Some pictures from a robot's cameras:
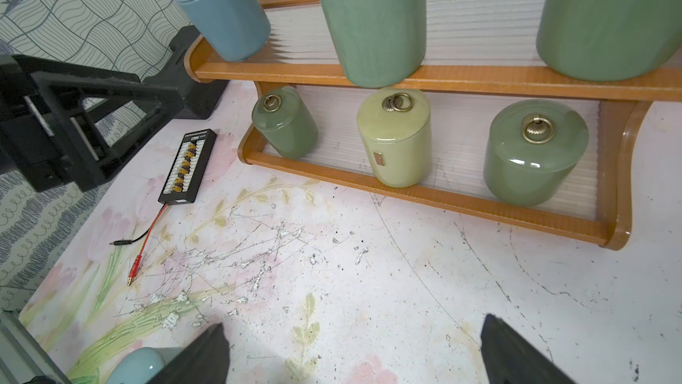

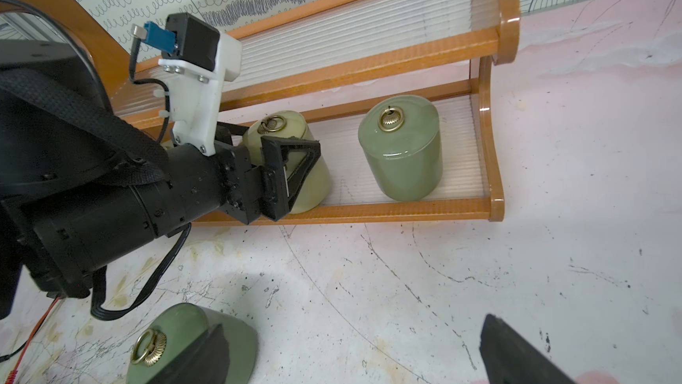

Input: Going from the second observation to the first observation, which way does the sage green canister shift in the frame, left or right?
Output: left
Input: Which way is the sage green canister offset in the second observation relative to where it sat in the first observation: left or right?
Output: right
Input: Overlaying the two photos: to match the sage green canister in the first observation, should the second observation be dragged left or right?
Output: left
